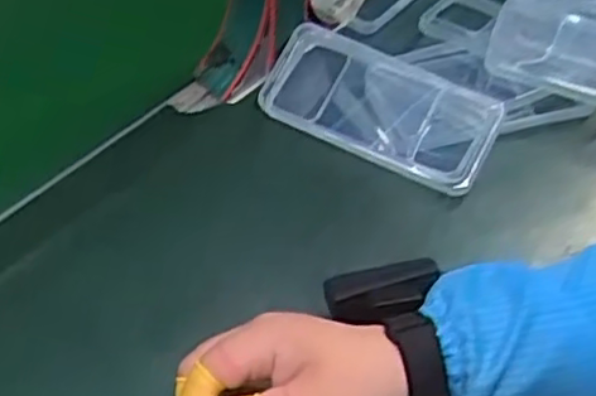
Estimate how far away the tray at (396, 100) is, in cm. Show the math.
Opposite edges: (274, 65), (488, 156)
True size ≈ 18.4 cm
Size in pixels = √((488 - 274)² + (156 - 65)²) = 233 px
Focal length ≈ 850 px
Depth = focal length · true size / size in pixels = 850 · 18.4 / 233 = 67.1 cm
